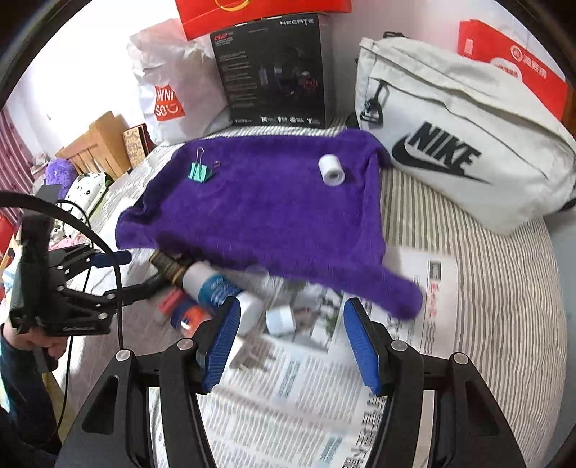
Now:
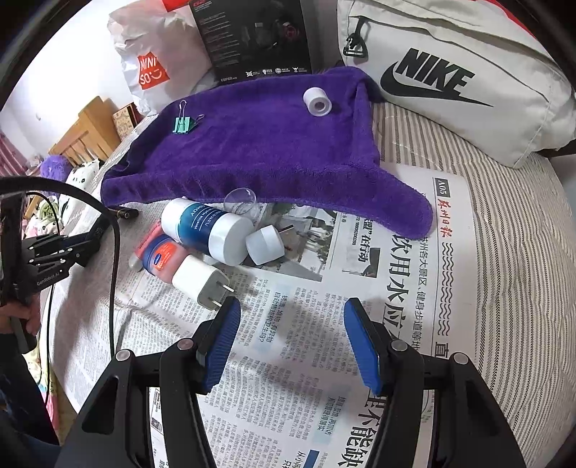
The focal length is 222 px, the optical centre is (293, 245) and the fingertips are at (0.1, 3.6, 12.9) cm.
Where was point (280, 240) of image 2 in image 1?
[297, 321]
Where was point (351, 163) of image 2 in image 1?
[359, 259]
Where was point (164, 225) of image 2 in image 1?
[186, 287]
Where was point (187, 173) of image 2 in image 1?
[208, 241]
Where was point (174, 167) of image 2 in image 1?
[192, 222]
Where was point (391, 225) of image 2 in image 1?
[387, 307]
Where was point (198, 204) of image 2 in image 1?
[218, 275]
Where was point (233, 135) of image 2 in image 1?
[250, 197]
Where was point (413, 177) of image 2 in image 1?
[411, 261]
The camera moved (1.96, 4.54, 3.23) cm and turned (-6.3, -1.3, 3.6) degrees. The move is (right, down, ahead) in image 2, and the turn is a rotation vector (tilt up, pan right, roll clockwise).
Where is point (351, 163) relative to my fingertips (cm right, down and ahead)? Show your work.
In image 1: (359, 259)
Lens distortion: too large to triangulate
Estimated depth ≈ 14.0 cm
Right of the camera ≈ 4.0 cm
Down from the camera ≈ -5.5 cm
Offset = (right, down, depth) - fingertips = (4.0, -5.5, 14.0) - (0.1, 3.6, 12.9) = (3.9, -9.1, 1.1) cm
Between the fingers? no
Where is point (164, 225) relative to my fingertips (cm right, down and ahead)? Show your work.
In image 1: (186, 287)
Lens distortion: too large to triangulate
Estimated depth ≈ 16.6 cm
Right of the camera ≈ -10.9 cm
Down from the camera ≈ -1.7 cm
Offset = (right, down, depth) - fingertips = (-10.9, -1.7, 16.6) - (0.1, 3.6, 12.9) = (-11.0, -5.3, 3.7) cm
Between the fingers? no
